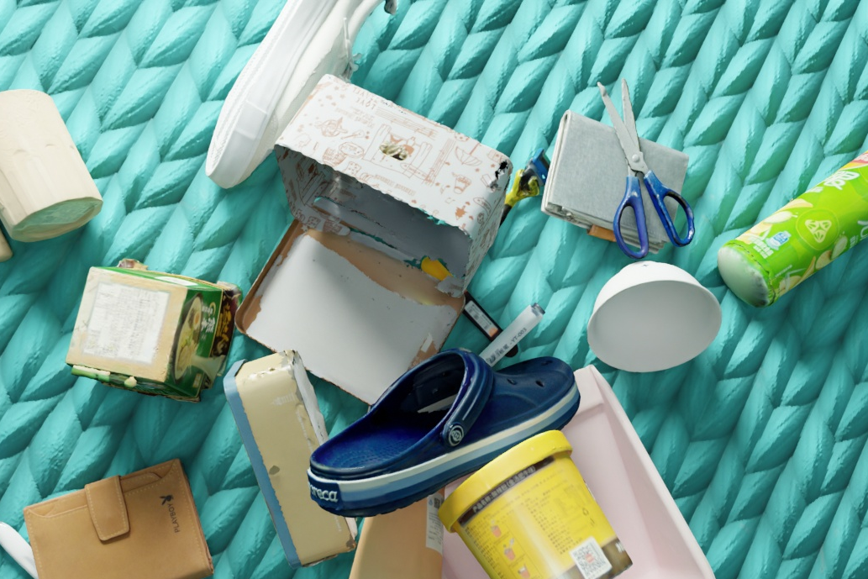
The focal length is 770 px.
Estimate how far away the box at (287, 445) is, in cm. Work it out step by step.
Edge pixels: (257, 358), (329, 558)
Real size across the line of sight ~ 17.6 cm
Size in the image = sqrt((329 - 257)**2 + (558 - 358)**2) = 213 px
Distance = focal length * real size / size in the image = 770 * 17.6 / 213 = 63.6 cm
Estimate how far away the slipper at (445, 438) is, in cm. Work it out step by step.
Edge pixels: (310, 497), (569, 366)
Real size across the line of sight ~ 23.2 cm
Size in the image = sqrt((569 - 310)**2 + (497 - 366)**2) = 290 px
Distance = focal length * real size / size in the image = 770 * 23.2 / 290 = 61.6 cm
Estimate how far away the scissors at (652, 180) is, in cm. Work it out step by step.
Edge pixels: (622, 80), (642, 258)
Real size across the line of sight ~ 16.6 cm
Size in the image = sqrt((642 - 622)**2 + (258 - 80)**2) = 179 px
Distance = focal length * real size / size in the image = 770 * 16.6 / 179 = 71.4 cm
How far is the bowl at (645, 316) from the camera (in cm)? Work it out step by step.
Edge pixels: (588, 322), (721, 322)
Real size across the line of sight ~ 12.2 cm
Size in the image = 721 - 588 = 133 px
Distance = focal length * real size / size in the image = 770 * 12.2 / 133 = 70.6 cm
